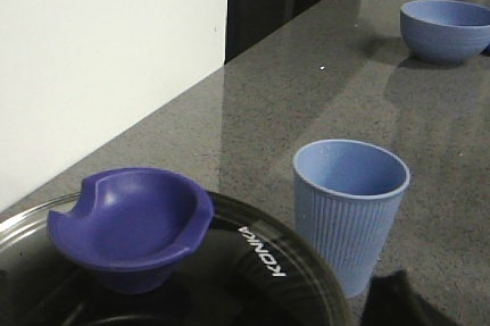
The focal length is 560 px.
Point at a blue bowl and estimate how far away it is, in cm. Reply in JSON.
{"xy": [442, 31], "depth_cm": 75.7}
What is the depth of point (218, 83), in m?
0.761
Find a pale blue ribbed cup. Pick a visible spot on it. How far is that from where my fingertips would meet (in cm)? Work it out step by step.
Where the fingertips would meet: at (189, 312), depth ~ 11.6 cm
Pale blue ribbed cup: at (351, 182), depth ~ 43.4 cm
Forward = object depth - fingertip depth = 43.4 - 11.6 = 31.8 cm
Right of the fingertips ~ 12.4 cm
Down from the fingertips ~ -1.1 cm
Total distance = sqrt(forward**2 + right**2 + down**2) = sqrt(31.8**2 + 12.4**2 + (-1.1)**2) = 34.1 cm
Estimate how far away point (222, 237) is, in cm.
28.1
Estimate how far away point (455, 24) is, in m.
0.834
